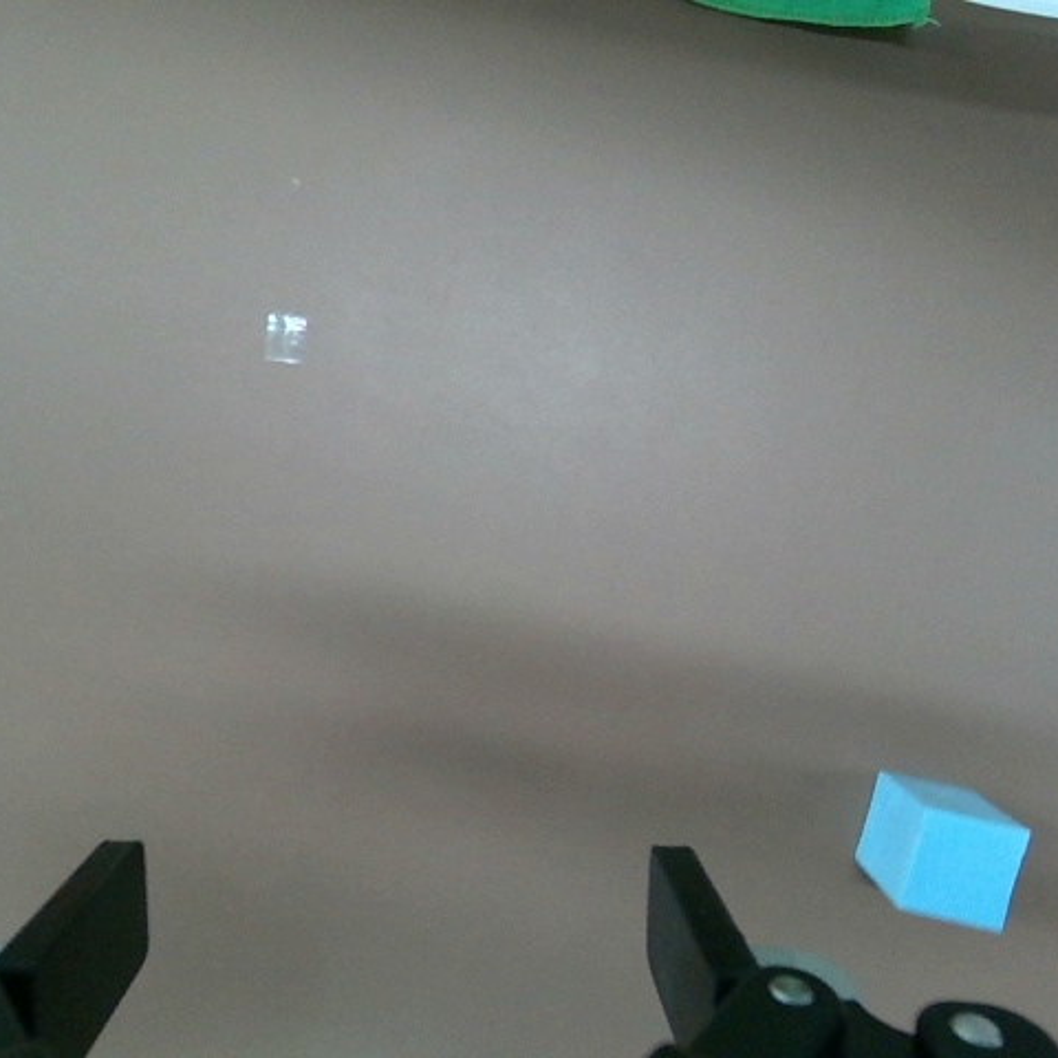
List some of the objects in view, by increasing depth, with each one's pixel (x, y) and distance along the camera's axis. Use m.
light blue cube: [935, 849]; 0.486 m
clear tape piece: [285, 342]; 0.525 m

